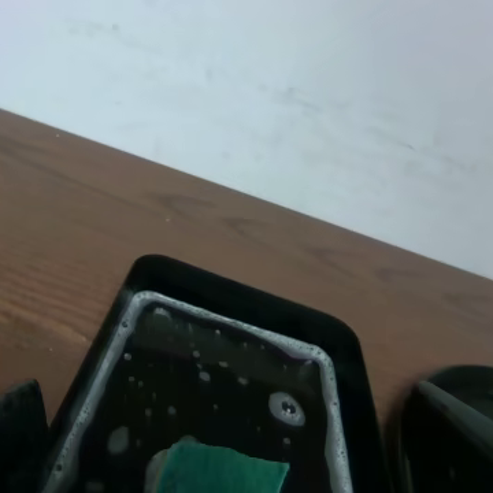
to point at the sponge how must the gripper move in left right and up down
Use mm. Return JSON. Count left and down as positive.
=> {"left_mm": 10, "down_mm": 128}
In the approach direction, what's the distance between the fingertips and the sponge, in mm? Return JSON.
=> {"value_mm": 83}
